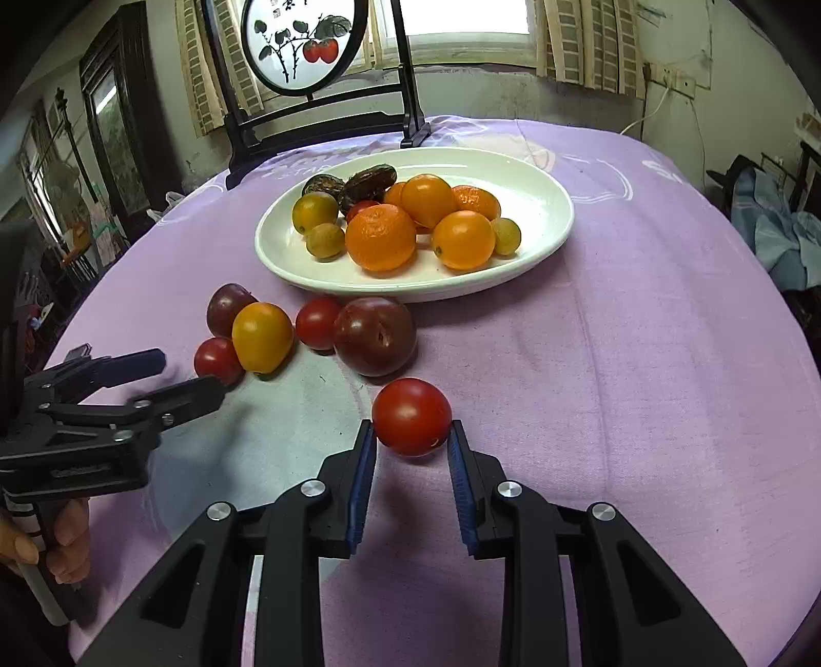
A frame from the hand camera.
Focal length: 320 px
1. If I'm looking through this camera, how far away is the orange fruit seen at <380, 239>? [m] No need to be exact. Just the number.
0.18
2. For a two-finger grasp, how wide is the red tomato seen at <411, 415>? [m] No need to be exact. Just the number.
0.03
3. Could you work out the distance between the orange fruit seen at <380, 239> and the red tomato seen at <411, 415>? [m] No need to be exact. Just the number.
0.12
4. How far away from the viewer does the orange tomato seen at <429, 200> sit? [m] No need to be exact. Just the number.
0.18
